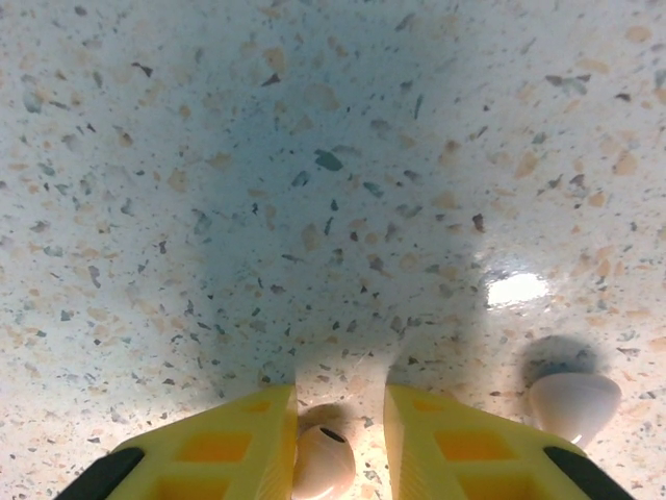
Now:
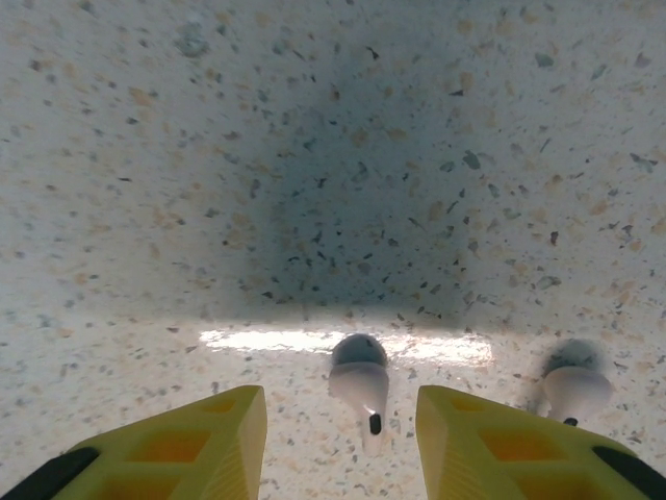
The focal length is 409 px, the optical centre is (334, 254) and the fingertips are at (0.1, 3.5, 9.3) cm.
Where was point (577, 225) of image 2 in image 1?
[503, 197]
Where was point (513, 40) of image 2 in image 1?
out of view
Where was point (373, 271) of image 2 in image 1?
[269, 326]
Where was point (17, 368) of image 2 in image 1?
out of view
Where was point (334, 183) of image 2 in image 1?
[177, 243]
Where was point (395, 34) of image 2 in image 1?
[158, 32]
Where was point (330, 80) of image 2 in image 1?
[111, 123]
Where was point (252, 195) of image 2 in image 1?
[97, 284]
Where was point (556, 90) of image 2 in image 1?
[403, 25]
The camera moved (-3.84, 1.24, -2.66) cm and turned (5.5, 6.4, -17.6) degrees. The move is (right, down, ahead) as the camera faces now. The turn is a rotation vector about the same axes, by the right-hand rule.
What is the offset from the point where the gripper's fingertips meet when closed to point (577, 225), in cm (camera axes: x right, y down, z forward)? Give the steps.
Match in image 1: (503, 197)
Lens distortion: small
Corrected for the turn = (503, 197) rotated by (-5.5, -6.4, 17.6) degrees = (455, 282)
Parallax in x = 455 - 577 = -122 px
Pixels from centre = 455 - 334 = 121 px
Depth = (focal length * move right - pixels from centre * move ahead) / parallax = (409 * (-3.84) - 121 * (-2.66)) / (-122) = (-1570.56 - (-321.86)) / (-122) = -1248.7 / (-122) = 10.2 cm
Right of the camera = (x - centre x) * depth / focal length = (577 - 334) * 10.2 / 409 = 6.1 cm
Down from the camera = (y - centre y) * depth / focal length = (225 - 254) * 10.2 / 409 = -0.7 cm
Offset = (right, down, depth) - fingertips = (6.1, -0.7, 10.2) - (0.1, 3.5, 9.3) = (6.0, -4.2, 0.9) cm
Between the fingers? no
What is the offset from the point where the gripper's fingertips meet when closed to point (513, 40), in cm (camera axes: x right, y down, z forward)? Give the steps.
Match in image 1: out of view, so can't triangulate
Estimated depth ~ 9.1 cm
Right of the camera = (x - centre x) * depth / focal length = (513 - 334) * 9.1 / 409 = 4.0 cm
Down from the camera = (y - centre y) * depth / focal length = (40 - 254) * 9.1 / 409 = -4.8 cm
Offset = (right, down, depth) - fingertips = (4.0, -4.8, 9.1) - (0.1, 3.5, 9.3) = (3.9, -8.3, -0.2) cm
Between the fingers? no
